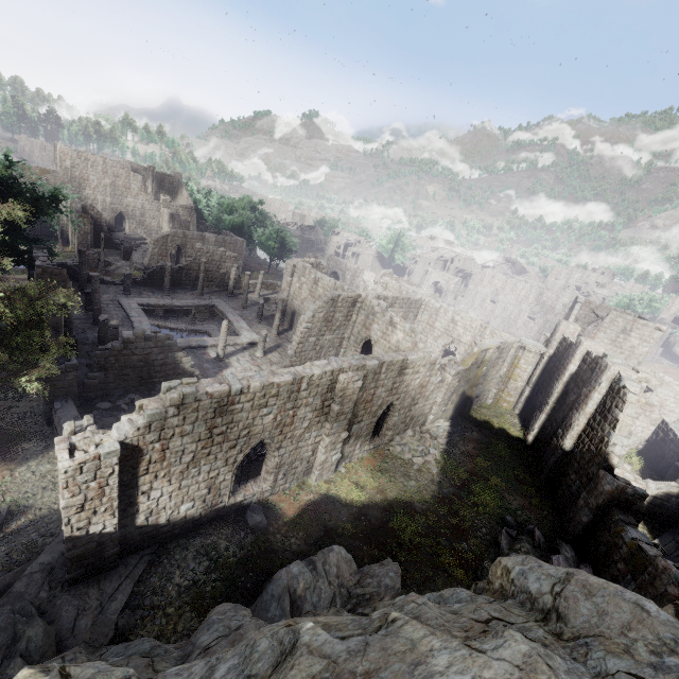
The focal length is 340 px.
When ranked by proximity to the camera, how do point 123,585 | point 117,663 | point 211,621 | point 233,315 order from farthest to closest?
point 233,315 → point 123,585 → point 211,621 → point 117,663

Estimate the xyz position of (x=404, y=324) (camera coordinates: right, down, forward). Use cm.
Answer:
(481, -113, 2503)

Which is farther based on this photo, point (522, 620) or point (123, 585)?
point (123, 585)

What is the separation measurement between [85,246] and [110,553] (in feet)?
152

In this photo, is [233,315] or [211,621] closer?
[211,621]

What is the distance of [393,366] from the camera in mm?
17531

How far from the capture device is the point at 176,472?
11.6 metres

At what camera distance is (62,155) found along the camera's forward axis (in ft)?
164

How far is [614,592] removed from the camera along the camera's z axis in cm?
541

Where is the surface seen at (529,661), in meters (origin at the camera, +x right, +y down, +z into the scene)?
(2.25, 3.81, 4.02)

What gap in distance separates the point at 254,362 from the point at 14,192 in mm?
19939

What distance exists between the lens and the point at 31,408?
1811 centimetres

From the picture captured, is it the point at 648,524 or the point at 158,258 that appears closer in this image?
the point at 648,524

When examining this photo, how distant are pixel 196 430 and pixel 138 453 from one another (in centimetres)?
174

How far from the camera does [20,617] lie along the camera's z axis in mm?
9297

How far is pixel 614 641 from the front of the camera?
4.61m

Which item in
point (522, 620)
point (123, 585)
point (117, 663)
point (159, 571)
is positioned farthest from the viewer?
point (159, 571)

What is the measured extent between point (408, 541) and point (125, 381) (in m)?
16.9

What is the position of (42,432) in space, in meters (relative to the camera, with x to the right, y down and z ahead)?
(-14.56, 4.56, 16.67)

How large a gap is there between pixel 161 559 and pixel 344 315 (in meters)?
19.7

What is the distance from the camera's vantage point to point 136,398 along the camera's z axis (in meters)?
19.0

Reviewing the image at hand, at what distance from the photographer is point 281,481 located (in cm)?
1586

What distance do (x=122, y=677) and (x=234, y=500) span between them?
11.9 m
